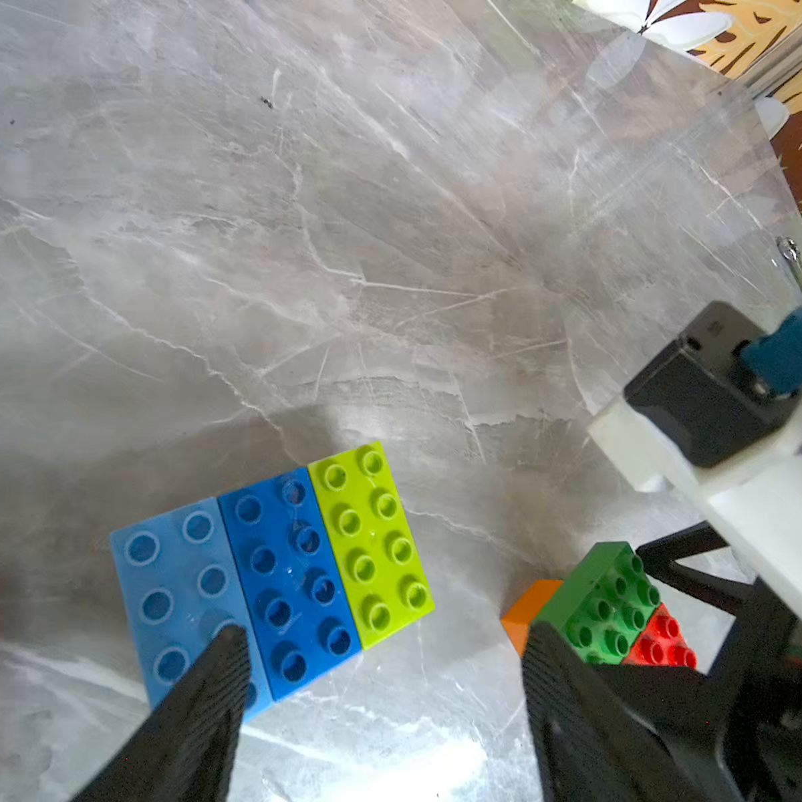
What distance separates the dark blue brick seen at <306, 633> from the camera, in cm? Roughly 14.8 cm.
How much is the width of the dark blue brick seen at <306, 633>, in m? Roughly 0.031 m.
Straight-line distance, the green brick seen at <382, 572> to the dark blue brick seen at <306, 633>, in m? ~0.033 m
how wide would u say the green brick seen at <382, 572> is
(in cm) That'd be about 3.0 cm.
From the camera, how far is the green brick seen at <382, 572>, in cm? Roughly 16.5 cm from the viewpoint.
